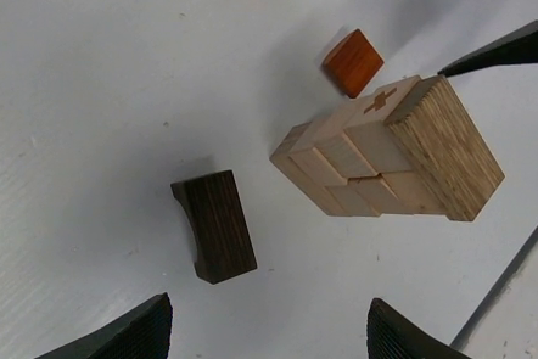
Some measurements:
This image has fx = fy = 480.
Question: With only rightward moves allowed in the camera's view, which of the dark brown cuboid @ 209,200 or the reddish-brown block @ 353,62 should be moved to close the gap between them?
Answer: the dark brown cuboid

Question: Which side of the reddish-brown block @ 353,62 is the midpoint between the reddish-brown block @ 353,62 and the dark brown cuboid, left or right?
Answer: left

